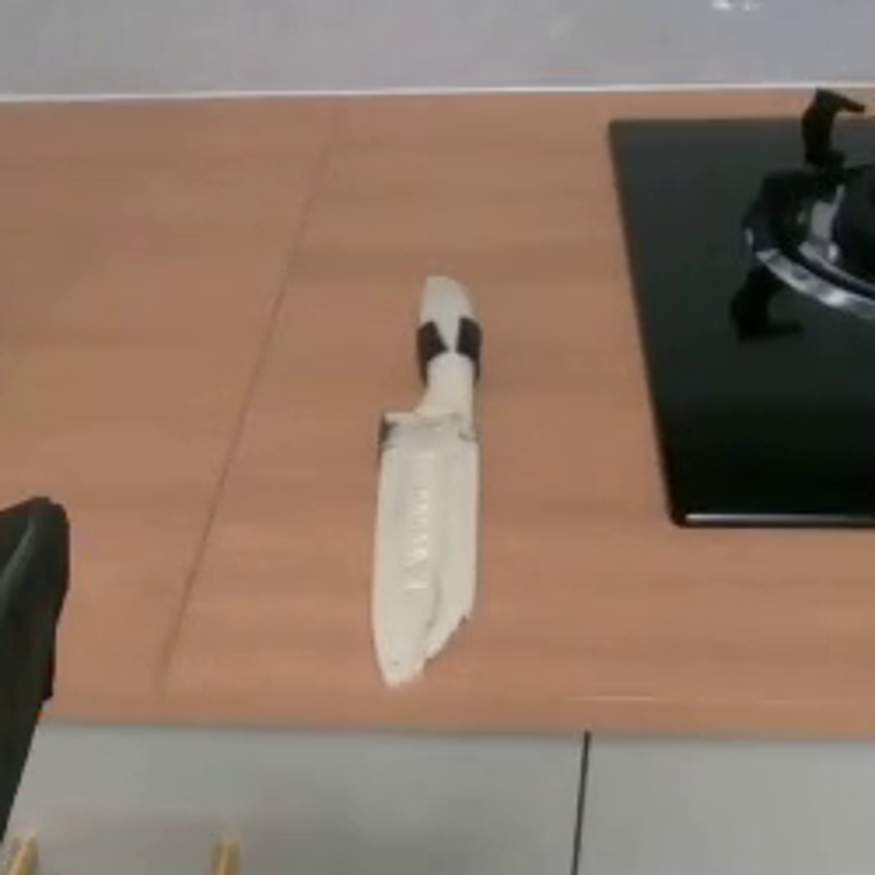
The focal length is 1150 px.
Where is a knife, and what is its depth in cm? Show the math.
Position in the image: (425, 512)
Edge pixels: (374, 479), (479, 483)
Size in the image = √((479 − 374)² + (483 − 479)²) = 105 px
True size ≈ 4.4 cm
Depth = focal length × true size ÷ size in the image = 1150 × 4.4 ÷ 105 = 48.2 cm
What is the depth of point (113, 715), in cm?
41.0
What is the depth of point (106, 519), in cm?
48.3
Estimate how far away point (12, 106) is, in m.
0.853
